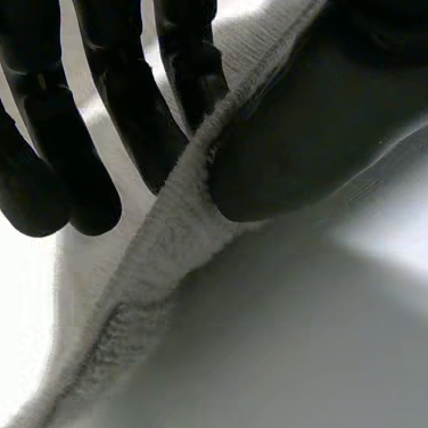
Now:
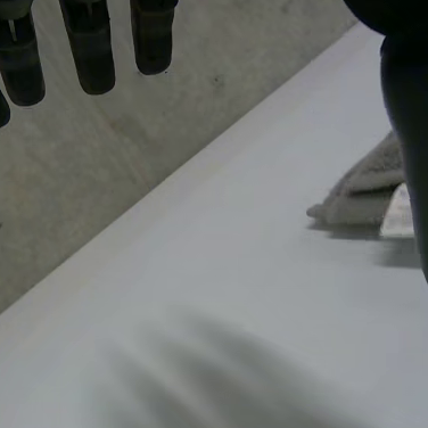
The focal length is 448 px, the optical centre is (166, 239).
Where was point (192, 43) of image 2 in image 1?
out of view
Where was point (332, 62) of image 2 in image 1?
out of view
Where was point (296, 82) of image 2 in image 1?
out of view
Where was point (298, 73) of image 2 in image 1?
out of view
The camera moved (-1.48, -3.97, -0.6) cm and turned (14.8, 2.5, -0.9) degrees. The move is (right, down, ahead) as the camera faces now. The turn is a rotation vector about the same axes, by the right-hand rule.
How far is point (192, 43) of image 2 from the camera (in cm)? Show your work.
In image 1: out of view, so can't triangulate
Depth by eye ≈ 72.8 cm
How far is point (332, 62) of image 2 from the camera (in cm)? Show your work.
In image 1: out of view, so can't triangulate
Depth by eye ≈ 75.7 cm
